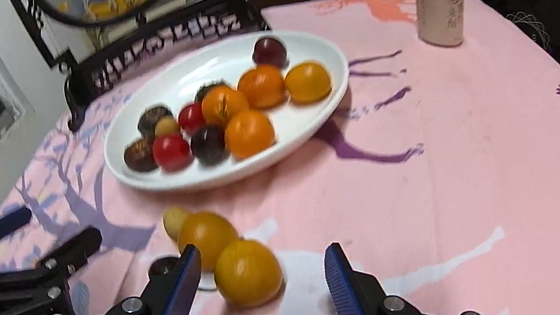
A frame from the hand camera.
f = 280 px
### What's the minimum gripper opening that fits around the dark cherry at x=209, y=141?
2.7 cm

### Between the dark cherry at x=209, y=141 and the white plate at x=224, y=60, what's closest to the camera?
The dark cherry

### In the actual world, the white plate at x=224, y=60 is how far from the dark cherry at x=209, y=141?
18.6 cm

